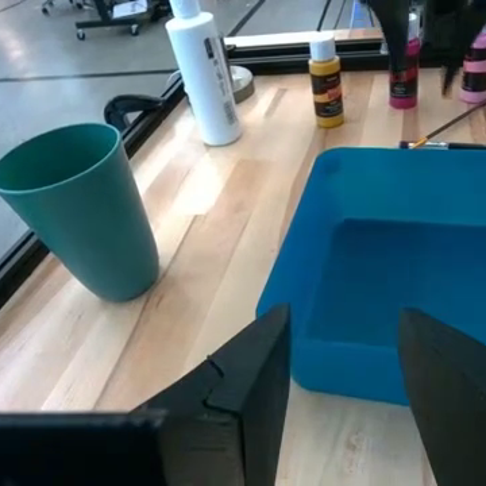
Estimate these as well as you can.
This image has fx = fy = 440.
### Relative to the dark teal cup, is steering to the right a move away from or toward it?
away from

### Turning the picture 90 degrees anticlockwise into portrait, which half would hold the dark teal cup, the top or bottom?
bottom

